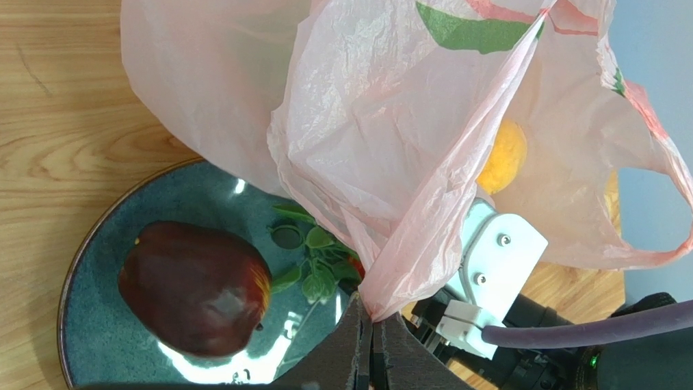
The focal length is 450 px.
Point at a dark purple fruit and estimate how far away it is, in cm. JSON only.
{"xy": [193, 274], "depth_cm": 23.7}
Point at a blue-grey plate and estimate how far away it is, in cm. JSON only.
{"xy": [111, 352], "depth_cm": 26.5}
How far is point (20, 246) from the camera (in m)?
0.25
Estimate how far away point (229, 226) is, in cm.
30.6
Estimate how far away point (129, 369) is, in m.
0.27
